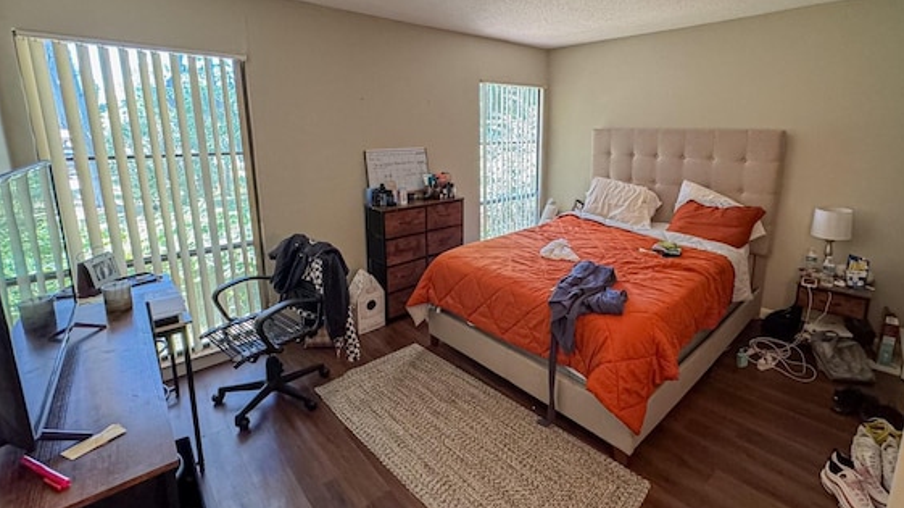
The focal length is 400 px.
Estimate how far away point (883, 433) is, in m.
2.04
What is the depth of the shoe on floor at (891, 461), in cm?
184.0
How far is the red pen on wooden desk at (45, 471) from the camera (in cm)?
94.2
